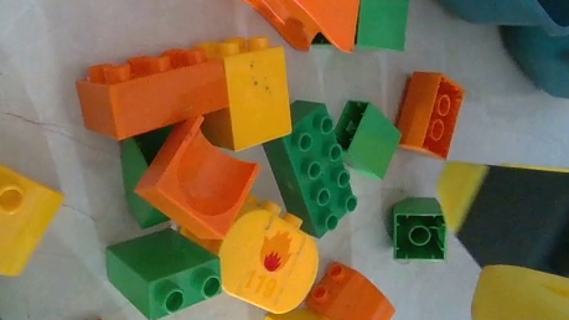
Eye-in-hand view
<question>If this photo were printed on thin paper and held up to a light, would the green brick at (418,218) look to the left or right of the green block at (161,272) when seen from the front? Return JSON.</question>
<answer>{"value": "right"}</answer>
<question>Suppose a depth sensor read the green block at (161,272) as exactly as far away as the green brick at (418,218), and the reading for the green brick at (418,218) was accurate. Was the reading for the green block at (161,272) too low or too high? Return JSON.</question>
<answer>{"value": "too high"}</answer>
<question>If the green block at (161,272) tows the green brick at (418,218) behind it, which way is the pair heading in the image, right or left? Return JSON.</question>
<answer>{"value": "left"}</answer>
<question>If a depth map placed the green block at (161,272) at the distance where the green brick at (418,218) really is, would the mapped distance for the green block at (161,272) be too low or too high? Return JSON.</question>
<answer>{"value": "too high"}</answer>
